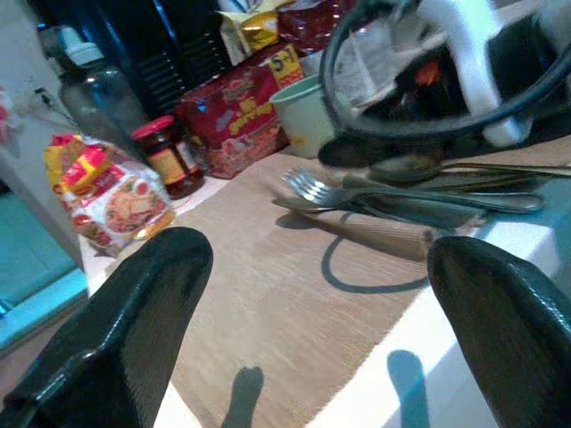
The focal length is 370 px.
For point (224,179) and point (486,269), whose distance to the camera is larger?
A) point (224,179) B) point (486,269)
A
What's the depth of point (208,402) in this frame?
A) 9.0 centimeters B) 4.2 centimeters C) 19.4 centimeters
C
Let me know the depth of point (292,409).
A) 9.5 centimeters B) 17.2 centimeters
B
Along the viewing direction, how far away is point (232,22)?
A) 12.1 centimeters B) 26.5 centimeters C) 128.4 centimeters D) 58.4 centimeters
D
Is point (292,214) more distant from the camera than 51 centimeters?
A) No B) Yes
A
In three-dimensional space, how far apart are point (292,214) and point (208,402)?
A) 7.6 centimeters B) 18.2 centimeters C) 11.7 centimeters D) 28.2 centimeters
B
